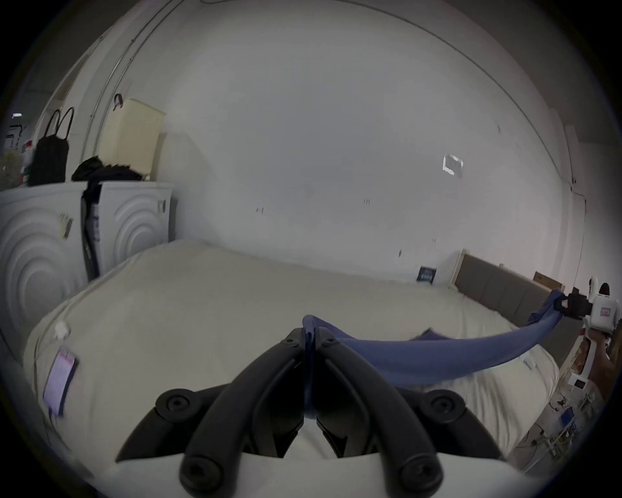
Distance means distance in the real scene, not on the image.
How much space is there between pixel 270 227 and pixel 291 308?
0.669 m

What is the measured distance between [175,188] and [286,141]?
85.0 centimetres

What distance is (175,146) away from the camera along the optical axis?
0.960m

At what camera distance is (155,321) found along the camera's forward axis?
1.093 feet

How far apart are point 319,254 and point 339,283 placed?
33.5cm

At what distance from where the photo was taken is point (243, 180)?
3.457ft

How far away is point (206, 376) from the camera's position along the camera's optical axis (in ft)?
0.861

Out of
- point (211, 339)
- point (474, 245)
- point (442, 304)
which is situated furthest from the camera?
point (474, 245)

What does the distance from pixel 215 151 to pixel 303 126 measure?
596mm

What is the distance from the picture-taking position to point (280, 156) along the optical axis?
1.027 m

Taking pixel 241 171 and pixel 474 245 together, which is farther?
pixel 474 245

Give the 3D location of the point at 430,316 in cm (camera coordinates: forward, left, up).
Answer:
(68.4, -53.5, -30.1)

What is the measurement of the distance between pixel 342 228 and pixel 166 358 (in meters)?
1.083

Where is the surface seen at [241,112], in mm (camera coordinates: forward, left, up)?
(938, 462, 905)

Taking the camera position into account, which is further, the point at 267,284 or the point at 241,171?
the point at 241,171

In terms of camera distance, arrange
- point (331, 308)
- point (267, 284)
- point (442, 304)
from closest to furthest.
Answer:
point (331, 308), point (267, 284), point (442, 304)

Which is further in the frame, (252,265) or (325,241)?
(325,241)

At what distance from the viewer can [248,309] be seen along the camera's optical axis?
517 millimetres

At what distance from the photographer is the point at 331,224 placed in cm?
114.1

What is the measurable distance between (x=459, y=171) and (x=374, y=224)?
90.8cm

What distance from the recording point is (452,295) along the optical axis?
1.006 meters

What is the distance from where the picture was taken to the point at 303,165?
1.047 m

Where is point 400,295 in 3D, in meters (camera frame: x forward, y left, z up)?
(0.882, -0.471, -0.242)
